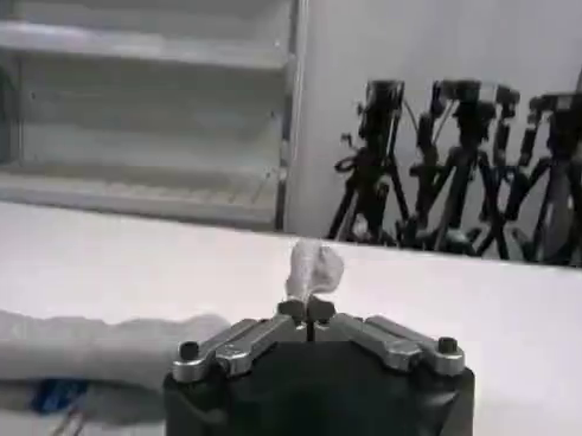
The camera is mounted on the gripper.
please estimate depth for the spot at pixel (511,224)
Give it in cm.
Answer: 128.0
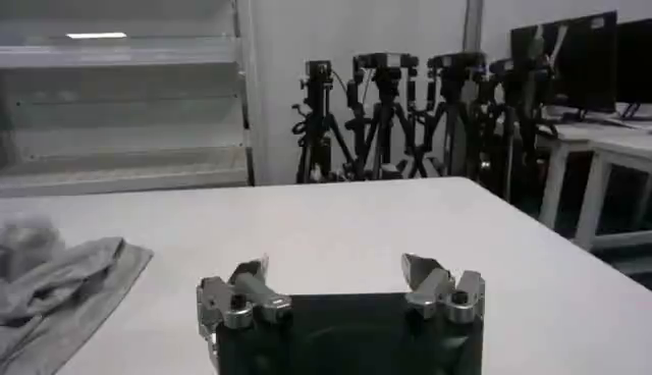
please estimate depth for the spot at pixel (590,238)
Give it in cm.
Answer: 115.9
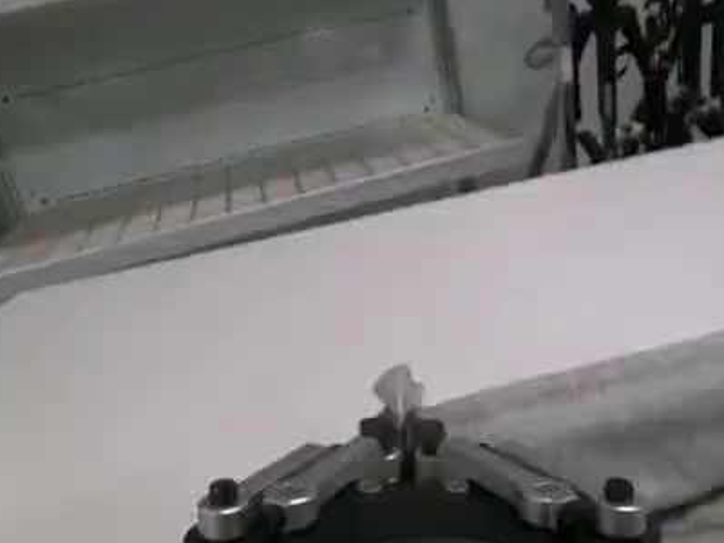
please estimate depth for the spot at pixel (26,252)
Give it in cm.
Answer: 94.4
